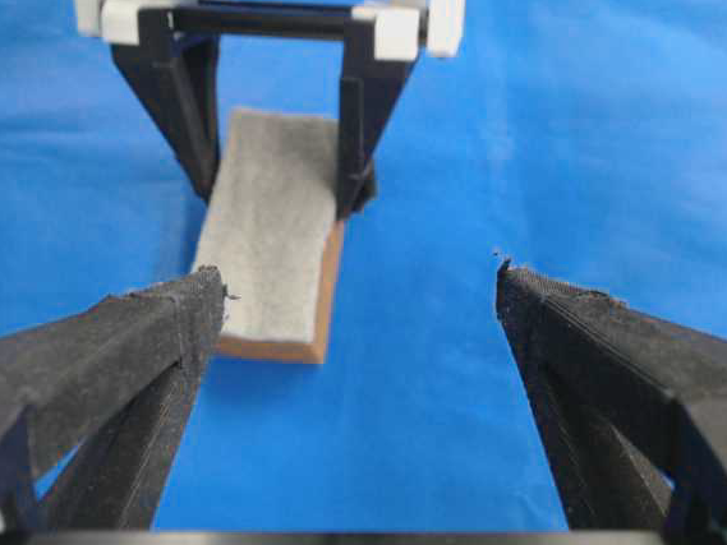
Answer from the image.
pixel (183, 332) depth (from camera): 5.5 in
pixel (624, 174) depth from viewpoint: 14.7 in
pixel (630, 231) camera range: 14.1 in
pixel (47, 518) or pixel (334, 434) farther away: Pixel (334, 434)
camera range to pixel (588, 471): 5.1 in
